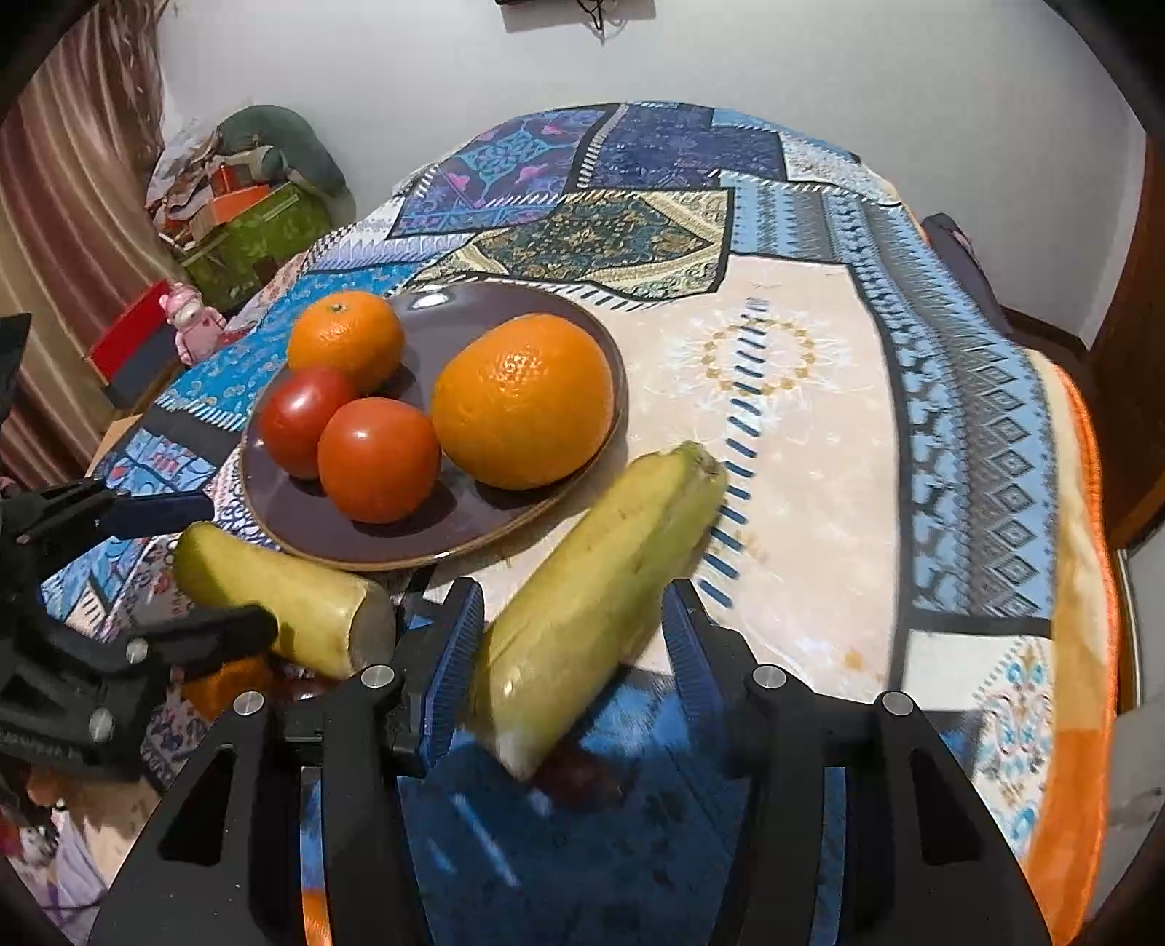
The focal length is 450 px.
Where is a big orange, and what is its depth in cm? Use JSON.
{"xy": [523, 405], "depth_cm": 13.9}
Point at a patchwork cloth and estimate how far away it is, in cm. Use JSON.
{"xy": [903, 533], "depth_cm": 12.5}
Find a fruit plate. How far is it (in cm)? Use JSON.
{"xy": [467, 514], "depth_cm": 16.9}
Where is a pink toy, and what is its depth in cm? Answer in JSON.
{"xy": [200, 327], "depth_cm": 69.7}
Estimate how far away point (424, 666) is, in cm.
8.0
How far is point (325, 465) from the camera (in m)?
0.149
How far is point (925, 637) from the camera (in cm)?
10.8
